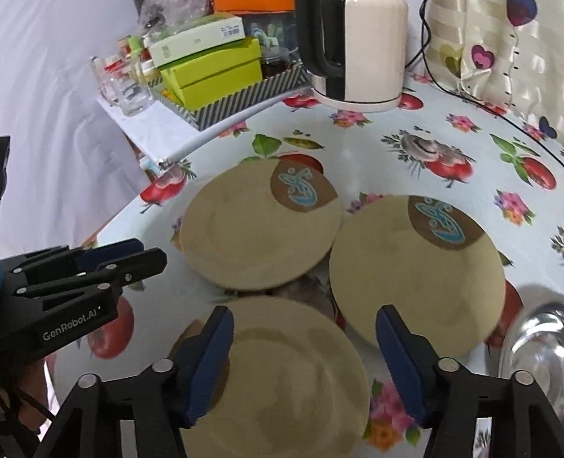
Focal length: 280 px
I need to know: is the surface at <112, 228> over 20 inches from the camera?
No
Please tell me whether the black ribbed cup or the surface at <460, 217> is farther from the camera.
Not in the image
